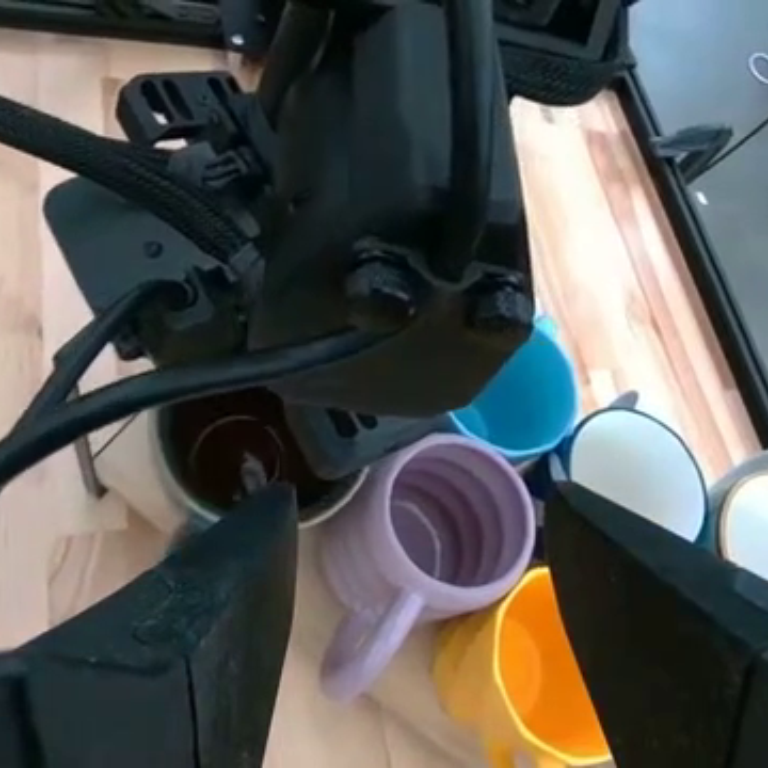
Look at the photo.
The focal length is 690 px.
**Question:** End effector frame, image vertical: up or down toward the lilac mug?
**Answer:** Direction: down.

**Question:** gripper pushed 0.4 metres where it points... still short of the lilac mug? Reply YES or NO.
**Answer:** NO

